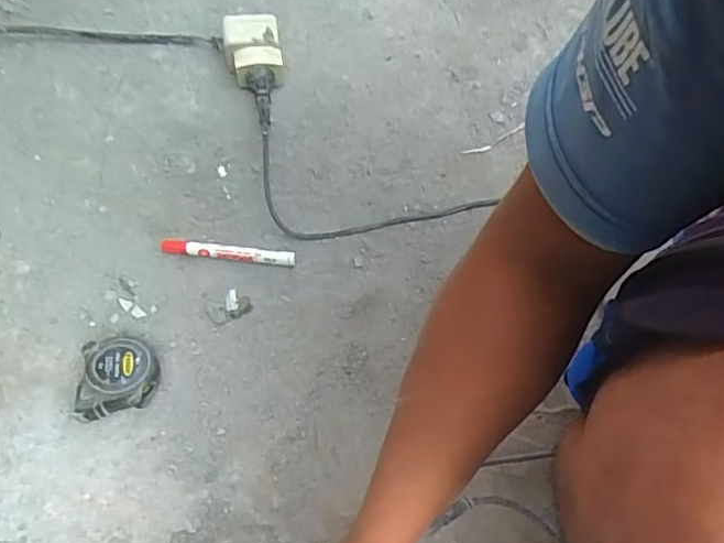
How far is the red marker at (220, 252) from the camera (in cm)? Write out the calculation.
Edges: (161, 245), (295, 260)
Actual size across the line of sight ≈ 15.3 cm
Size in pixels = √((295 − 161)² + (260 − 245)²) = 135 px
Focal length ≈ 610 px
Distance from the camera = focal length × actual size / size in pixels = 610 × 15.3 / 135 = 69.1 cm
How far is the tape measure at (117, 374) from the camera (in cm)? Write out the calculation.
Edges: (78, 381), (160, 381)
Actual size across the line of sight ≈ 8.1 cm
Size in pixels = 160 − 78 = 82 px
Distance from the camera = focal length × actual size / size in pixels = 610 × 8.1 / 82 = 60.3 cm
